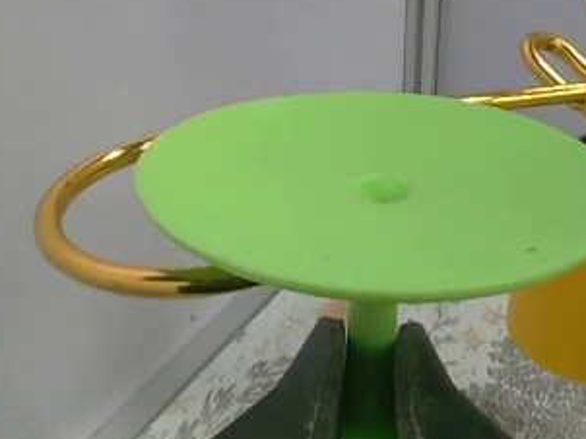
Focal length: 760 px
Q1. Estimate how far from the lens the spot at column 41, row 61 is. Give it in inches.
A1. 14.7 inches

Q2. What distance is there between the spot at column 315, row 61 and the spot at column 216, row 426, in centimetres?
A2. 29.4 centimetres

